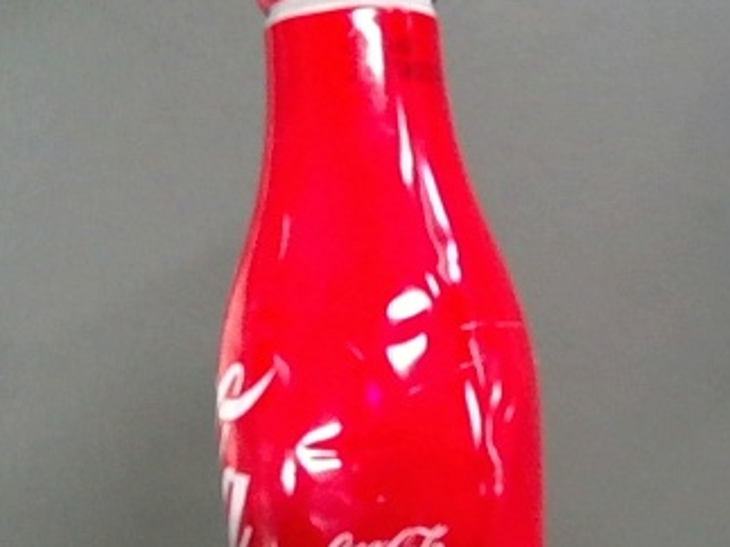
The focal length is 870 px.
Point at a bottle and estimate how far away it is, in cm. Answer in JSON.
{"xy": [380, 453], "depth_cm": 10.9}
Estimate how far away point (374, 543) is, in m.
0.11
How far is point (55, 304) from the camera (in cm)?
39.0
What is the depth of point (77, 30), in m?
0.37
